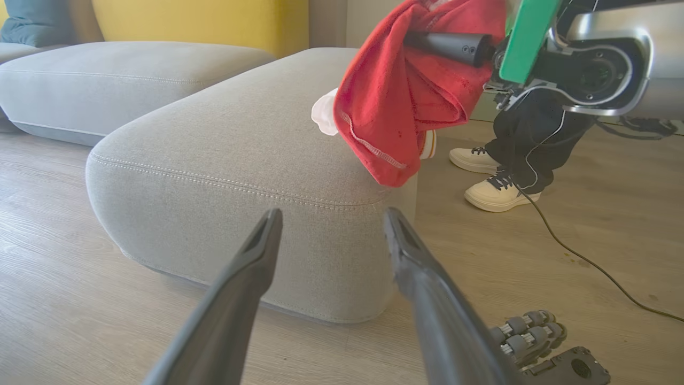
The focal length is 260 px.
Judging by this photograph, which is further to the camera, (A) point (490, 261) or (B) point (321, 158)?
(A) point (490, 261)

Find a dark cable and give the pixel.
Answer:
(588, 261)

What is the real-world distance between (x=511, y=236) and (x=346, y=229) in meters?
0.680

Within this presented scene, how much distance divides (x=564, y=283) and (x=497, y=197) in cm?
29.5

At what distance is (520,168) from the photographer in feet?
2.628

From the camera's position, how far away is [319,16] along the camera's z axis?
1242mm

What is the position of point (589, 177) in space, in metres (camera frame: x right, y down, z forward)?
(1.023, -0.026, 1.030)

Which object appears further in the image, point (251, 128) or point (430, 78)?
point (251, 128)

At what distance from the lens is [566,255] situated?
71.6 centimetres

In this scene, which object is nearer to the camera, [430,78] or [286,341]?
[430,78]

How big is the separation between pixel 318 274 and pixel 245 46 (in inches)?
41.21

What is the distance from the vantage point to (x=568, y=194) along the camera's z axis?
940 mm

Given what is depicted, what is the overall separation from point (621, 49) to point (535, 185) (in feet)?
2.594

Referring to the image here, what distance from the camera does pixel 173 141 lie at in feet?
1.362

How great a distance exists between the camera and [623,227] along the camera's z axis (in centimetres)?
80.3

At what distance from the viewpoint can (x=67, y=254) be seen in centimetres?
63.2

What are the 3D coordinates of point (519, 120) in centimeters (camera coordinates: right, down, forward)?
(53.3, -18.9, 76.5)

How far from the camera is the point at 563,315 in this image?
0.575 meters
